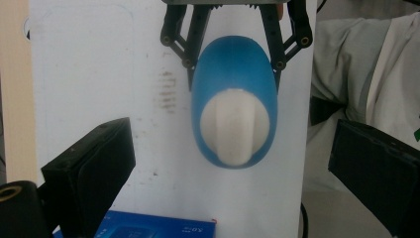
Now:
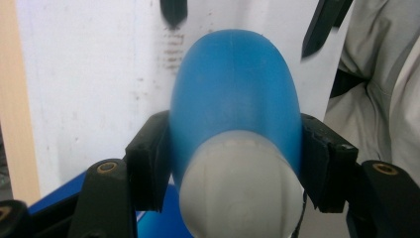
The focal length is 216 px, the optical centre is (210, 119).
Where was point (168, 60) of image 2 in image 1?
[163, 101]
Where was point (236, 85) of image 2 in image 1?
moved
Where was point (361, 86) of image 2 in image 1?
[340, 112]
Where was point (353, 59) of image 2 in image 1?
[328, 88]
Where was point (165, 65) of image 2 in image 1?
[161, 105]
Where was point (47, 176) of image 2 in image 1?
hidden
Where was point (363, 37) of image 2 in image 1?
[332, 68]
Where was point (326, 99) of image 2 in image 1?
[305, 123]
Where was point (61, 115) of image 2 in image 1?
hidden
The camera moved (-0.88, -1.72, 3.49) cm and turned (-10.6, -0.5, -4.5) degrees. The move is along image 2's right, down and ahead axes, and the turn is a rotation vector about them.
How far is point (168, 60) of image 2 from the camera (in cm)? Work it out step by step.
In image 1: (163, 101)
Lens distortion: small
Corrected for the turn = (163, 101) rotated by (10.6, 0.5, 4.5) degrees = (167, 56)
Disparity in y = 56 − 60 = -4 px, too small to triangulate
Estimated depth ≈ 32.8 cm
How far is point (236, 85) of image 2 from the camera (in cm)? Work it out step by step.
In image 1: it moved, so can't triangulate
Estimated depth ≈ 8.0 cm
